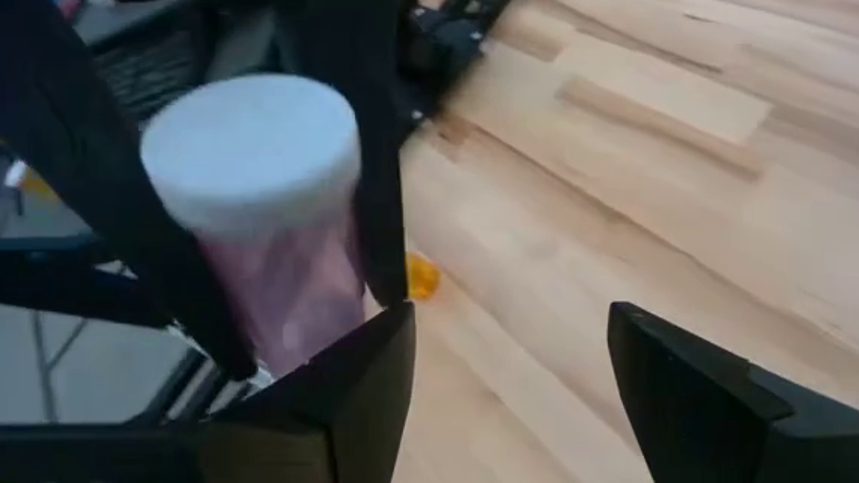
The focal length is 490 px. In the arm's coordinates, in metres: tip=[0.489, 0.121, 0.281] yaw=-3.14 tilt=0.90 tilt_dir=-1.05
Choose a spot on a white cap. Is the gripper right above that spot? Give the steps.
White cap: at (253, 149)
Where the gripper would land: (517, 320)
Offset right in the picture ≈ -0.001 m
Offset up in the picture ≈ 0.008 m
Picture right, in the arm's axes = (cos(yaw), sin(yaw)) = (cos(-3.14), sin(-3.14)) = (-1.000, -0.002)
Picture up, in the arm's axes = (-sin(yaw), cos(yaw)) = (0.002, -1.000)
Move = offset right × picture right + offset up × picture up = -0.001 × (-1.000, -0.002) + 0.008 × (0.002, -1.000) = (0.001, -0.008) m
New position = tip + move = (0.489, 0.121) + (0.001, -0.008) = (0.490, 0.113) m
Length of the move = √(0.001² + (-0.008)²) = 0.008 m
Lined up (within 0.02 m)? 0.008 < 0.02, so yes
